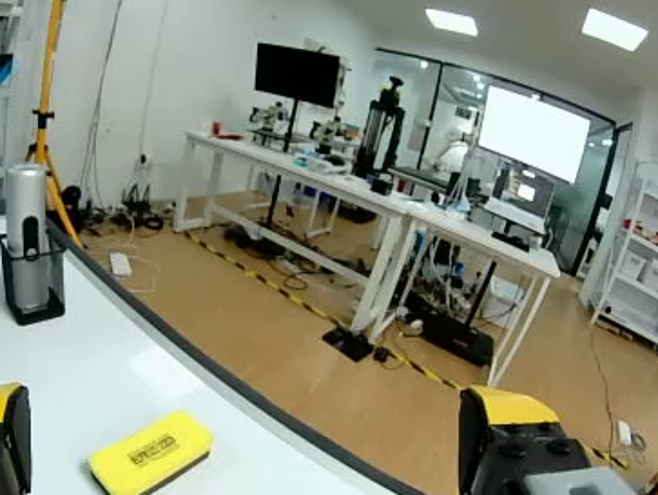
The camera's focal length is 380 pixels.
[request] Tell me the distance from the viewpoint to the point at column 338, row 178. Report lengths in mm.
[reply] 2049
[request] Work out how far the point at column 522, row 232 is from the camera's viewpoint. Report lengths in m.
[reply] 1.845
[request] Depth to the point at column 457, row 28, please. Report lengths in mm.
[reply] 4164
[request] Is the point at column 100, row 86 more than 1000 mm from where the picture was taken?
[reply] yes
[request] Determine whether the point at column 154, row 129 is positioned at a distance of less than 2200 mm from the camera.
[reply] no
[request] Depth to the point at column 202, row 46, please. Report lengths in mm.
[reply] 2837
